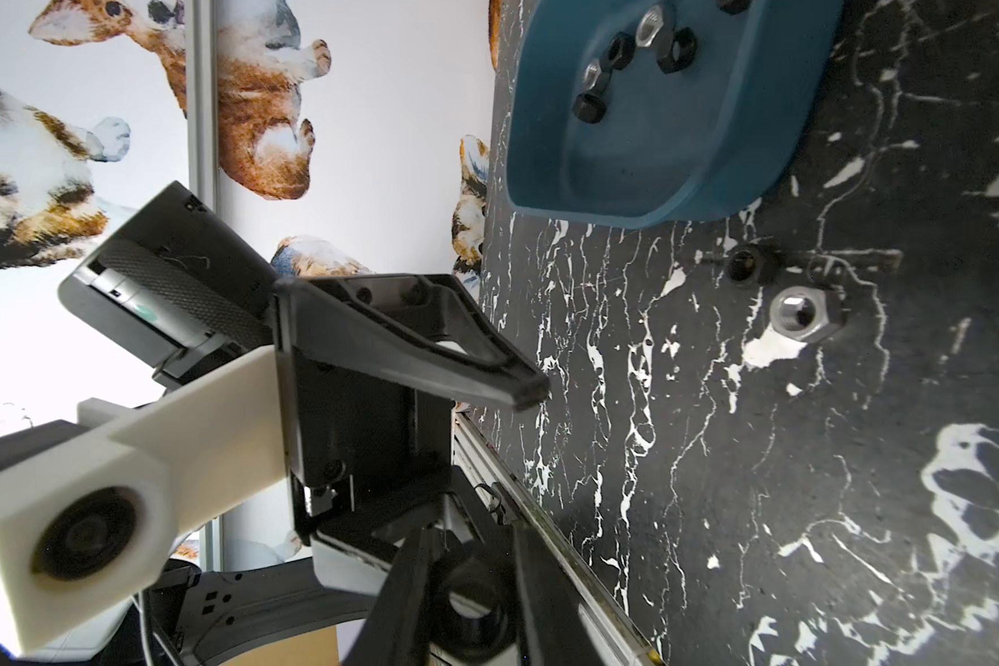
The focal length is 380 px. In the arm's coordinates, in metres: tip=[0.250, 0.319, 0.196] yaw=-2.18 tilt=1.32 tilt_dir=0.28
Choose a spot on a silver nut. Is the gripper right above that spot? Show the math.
Silver nut: at (806, 309)
Where the gripper would land: (913, 500)
Gap right in the picture ~ -0.024 m
Gap up in the picture ~ 0.078 m
Picture right, in the arm's axes = (cos(yaw), sin(yaw)) = (cos(-2.18), sin(-2.18)) = (-0.572, -0.820)
Picture up, in the arm's axes = (-sin(yaw), cos(yaw)) = (0.820, -0.572)
Move = gap right * picture right + gap up * picture up = -0.024 * (-0.572, -0.820) + 0.078 * (0.820, -0.572) = (0.078, -0.025) m
Goal = tip + move = (0.250, 0.319) + (0.078, -0.025) = (0.328, 0.294) m
Distance to move = sqrt(0.078**2 + (-0.025)**2) = 0.082 m
Lined up (within 0.02 m)? 0.082 >= 0.02, so no
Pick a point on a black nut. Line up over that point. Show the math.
Black nut: at (674, 44)
Where the gripper would land: (913, 500)
Gap right in the picture ~ -0.066 m
Gap up in the picture ~ 0.255 m
Picture right, in the arm's axes = (cos(yaw), sin(yaw)) = (cos(-2.18), sin(-2.18)) = (-0.572, -0.820)
Picture up, in the arm's axes = (-sin(yaw), cos(yaw)) = (0.820, -0.572)
Move = gap right * picture right + gap up * picture up = -0.066 * (-0.572, -0.820) + 0.255 * (0.820, -0.572) = (0.247, -0.092) m
Goal = tip + move = (0.250, 0.319) + (0.247, -0.092) = (0.497, 0.227) m
Distance to move = sqrt(0.247**2 + (-0.092)**2) = 0.264 m
Already lined up (within 0.02 m)? 0.264 >= 0.02, so no
